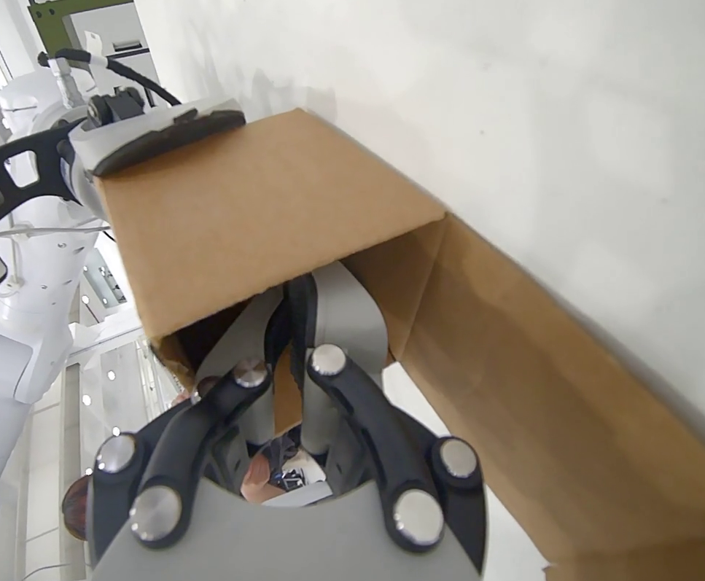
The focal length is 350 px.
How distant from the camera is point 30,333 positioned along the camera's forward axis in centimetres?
32.2

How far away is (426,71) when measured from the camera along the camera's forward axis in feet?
0.269

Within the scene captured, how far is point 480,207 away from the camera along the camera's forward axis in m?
0.087

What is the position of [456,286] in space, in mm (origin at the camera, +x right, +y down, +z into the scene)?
(28, -2, 101)

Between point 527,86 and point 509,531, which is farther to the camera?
point 509,531

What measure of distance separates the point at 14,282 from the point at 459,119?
1.273 ft

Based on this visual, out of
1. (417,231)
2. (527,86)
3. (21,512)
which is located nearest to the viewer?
(527,86)

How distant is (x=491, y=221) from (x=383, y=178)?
33 mm

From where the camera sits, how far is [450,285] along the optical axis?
103 mm

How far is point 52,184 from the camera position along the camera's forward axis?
17.4 centimetres

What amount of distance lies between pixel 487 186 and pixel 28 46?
23.096ft

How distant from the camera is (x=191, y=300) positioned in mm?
71

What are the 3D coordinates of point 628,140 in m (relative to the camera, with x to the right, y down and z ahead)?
(0.043, -0.024, 0.055)

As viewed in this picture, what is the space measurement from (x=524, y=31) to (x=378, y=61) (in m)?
0.045

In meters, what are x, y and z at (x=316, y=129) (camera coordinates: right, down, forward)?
(-0.013, -0.058, 0.120)

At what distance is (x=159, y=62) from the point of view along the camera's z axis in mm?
369

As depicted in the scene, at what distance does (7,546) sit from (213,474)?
550.5cm

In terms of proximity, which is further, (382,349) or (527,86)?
(382,349)

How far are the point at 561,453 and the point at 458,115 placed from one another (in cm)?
8.6

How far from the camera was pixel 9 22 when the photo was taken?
3.648 m

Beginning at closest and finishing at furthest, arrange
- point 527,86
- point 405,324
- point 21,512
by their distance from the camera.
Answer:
1. point 527,86
2. point 405,324
3. point 21,512

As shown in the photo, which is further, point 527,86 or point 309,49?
point 309,49

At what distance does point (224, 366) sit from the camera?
8.7 centimetres
